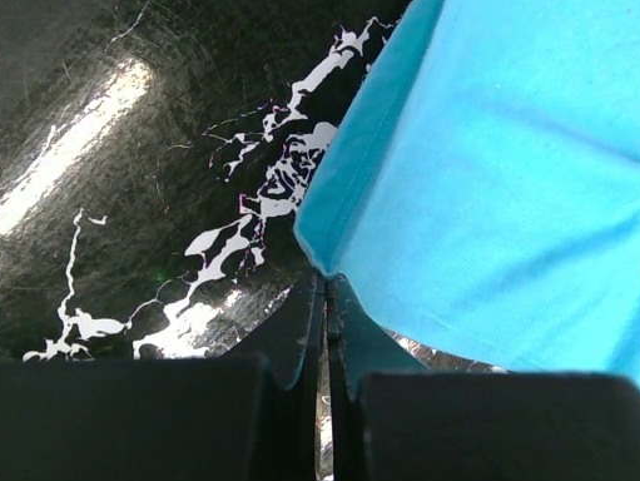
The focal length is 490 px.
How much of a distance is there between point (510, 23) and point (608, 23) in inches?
1.98

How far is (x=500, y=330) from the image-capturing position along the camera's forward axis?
240 millimetres

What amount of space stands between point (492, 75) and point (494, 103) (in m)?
0.012

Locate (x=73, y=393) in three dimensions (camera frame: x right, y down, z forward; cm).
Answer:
(-1.7, 1.0, 3.3)

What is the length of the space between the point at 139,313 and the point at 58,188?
58 millimetres

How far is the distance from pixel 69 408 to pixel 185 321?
0.584 feet

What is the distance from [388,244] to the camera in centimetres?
21.7

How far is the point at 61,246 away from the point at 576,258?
233 mm

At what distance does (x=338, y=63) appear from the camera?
0.195 meters

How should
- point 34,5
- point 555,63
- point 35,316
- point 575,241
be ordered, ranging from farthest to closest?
1. point 575,241
2. point 555,63
3. point 35,316
4. point 34,5

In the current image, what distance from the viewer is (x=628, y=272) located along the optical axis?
24.7cm

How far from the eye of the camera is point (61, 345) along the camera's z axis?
0.645 feet

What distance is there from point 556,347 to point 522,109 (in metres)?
0.123

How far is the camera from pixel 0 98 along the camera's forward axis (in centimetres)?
17.3

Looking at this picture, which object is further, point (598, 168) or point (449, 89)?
point (598, 168)

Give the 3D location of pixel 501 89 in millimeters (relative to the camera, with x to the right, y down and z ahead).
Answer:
(80, -67, 210)

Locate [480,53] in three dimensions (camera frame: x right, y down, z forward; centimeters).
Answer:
(6.9, -8.1, 20.5)

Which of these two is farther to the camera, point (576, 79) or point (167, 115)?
point (576, 79)

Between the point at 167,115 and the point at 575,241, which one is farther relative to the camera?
the point at 575,241

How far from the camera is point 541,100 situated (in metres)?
0.215

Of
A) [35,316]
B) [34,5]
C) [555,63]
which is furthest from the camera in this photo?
[555,63]

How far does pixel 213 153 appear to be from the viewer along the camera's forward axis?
193 millimetres

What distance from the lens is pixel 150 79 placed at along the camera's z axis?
0.182 metres
